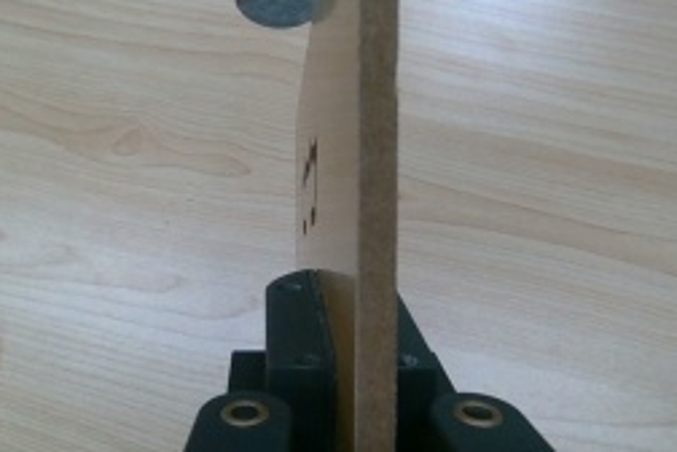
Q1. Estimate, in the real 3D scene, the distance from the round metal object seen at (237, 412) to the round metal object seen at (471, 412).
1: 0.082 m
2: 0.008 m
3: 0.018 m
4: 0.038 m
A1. 4: 0.038 m

